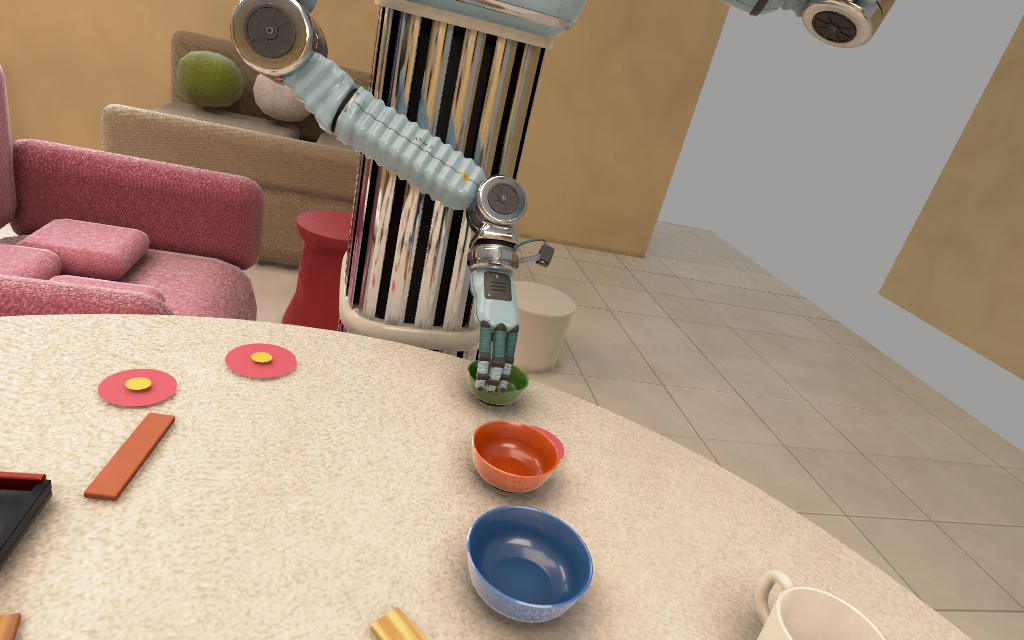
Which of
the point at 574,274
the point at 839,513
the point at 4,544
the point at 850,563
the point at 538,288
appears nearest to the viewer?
the point at 4,544

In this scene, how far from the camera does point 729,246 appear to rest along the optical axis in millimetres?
5429

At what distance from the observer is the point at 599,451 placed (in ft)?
2.480

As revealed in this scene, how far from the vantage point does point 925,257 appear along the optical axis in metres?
4.742

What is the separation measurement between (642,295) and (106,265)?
2802 millimetres

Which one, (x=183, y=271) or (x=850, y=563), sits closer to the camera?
(x=850, y=563)

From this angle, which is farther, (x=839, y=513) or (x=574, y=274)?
(x=574, y=274)

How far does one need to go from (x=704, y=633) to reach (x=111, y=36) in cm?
402.5

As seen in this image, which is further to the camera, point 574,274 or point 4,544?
point 574,274

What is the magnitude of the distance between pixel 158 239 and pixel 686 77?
325.2 centimetres

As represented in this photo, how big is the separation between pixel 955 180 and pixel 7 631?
568.6cm

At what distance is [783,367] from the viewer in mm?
3199

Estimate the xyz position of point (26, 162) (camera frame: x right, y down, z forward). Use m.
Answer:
(-1.387, -0.450, 1.751)

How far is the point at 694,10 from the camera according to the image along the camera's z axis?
373.3cm

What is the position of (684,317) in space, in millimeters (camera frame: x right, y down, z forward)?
(993, -14, 3531)

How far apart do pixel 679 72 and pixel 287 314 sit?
2.916 m

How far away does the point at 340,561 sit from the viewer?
1.710 ft

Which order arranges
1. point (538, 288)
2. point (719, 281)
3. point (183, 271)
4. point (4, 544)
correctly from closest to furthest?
point (4, 544) < point (183, 271) < point (538, 288) < point (719, 281)

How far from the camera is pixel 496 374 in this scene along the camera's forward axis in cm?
72.3

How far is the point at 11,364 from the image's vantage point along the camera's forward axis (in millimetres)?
649

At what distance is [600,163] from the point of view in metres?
4.066

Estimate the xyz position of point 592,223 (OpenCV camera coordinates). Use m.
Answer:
(0.558, -0.669, 4.249)

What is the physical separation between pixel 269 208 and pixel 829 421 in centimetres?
266.6
